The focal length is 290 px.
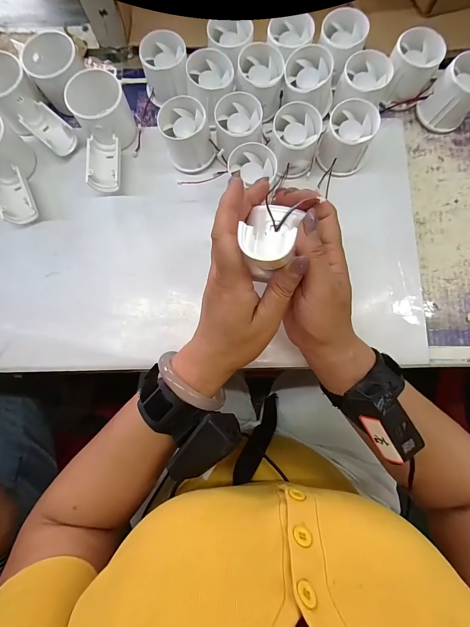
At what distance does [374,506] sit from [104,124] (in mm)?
438

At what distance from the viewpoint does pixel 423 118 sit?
1.124ft

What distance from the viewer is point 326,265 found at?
0.22 m

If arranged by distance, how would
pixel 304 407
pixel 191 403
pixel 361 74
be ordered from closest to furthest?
pixel 191 403 → pixel 361 74 → pixel 304 407

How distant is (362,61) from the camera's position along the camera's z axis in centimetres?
31.6

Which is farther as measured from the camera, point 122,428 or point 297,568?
point 122,428

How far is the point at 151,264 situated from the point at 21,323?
0.15 metres

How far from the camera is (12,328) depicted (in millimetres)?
316

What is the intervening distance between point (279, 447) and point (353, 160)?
0.36 metres

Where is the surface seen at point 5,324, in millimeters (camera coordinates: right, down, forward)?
(-249, 12, 316)

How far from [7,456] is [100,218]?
1.335 feet

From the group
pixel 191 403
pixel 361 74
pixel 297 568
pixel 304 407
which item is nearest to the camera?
pixel 297 568

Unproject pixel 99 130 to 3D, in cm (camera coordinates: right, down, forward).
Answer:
(-14.8, -20.0, 31.8)

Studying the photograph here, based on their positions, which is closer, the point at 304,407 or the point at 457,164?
the point at 457,164

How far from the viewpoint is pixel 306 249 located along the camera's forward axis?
217 millimetres

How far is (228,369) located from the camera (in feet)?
0.78

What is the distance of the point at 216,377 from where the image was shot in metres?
0.24

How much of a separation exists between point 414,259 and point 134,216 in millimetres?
321

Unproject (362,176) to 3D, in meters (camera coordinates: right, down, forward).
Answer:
(0.151, -0.162, 0.344)

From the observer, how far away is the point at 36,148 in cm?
35.0

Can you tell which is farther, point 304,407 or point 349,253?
point 304,407

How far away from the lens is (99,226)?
1.103 ft

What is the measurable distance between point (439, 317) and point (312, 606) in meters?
0.28
